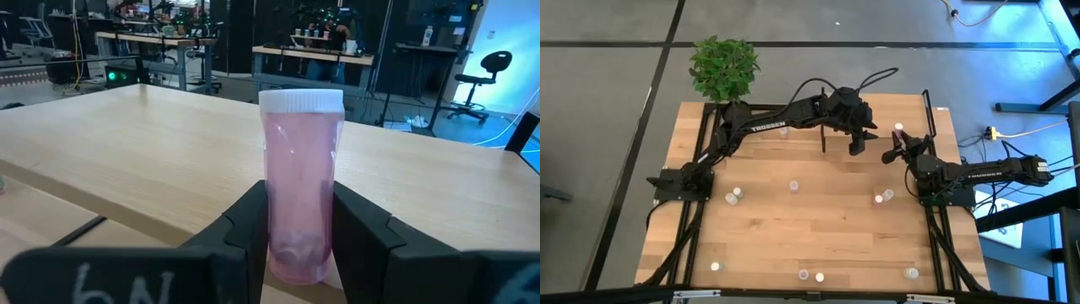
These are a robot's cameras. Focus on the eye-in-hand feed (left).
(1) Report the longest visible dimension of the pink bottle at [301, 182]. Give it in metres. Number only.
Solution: 0.061
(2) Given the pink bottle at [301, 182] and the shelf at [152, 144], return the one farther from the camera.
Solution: shelf
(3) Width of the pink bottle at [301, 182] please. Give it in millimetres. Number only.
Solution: 21
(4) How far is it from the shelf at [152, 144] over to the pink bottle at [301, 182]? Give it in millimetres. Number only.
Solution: 137
